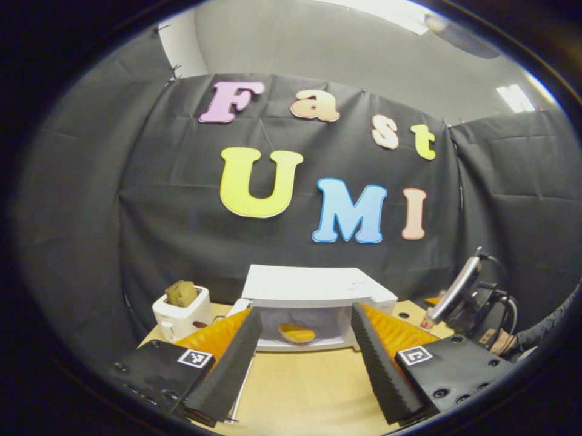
nearer the camera? the spot at pixel <188, 171> or the spot at pixel <285, 82>
Answer in a sentence. Of the two, the spot at pixel <188, 171> and the spot at pixel <285, 82>, the one nearest the camera is the spot at pixel <188, 171>.
Report the point-to-point distance between the spot at pixel <285, 82> and the spot at pixel <287, 101>. A rough figure will do. Answer in a sentence. From the spot at pixel <285, 82> to the spot at pixel <287, 101> it is 20 cm.
Does the spot at pixel <287, 101> fall at a range of less than 40 cm from the camera? No
please estimate depth for the spot at pixel <355, 152>
A rough figure will do. Answer in a sentence. The spot at pixel <355, 152> is at a depth of 88 cm.
Between the spot at pixel <355, 152> and the spot at pixel <258, 199>, what's the distance? A rough figure will do. Answer in a sentence. The direct distance between the spot at pixel <355, 152> and the spot at pixel <258, 199> works out to 54 cm.
The spot at pixel <302, 257> is less than 160 cm from camera, true? Yes
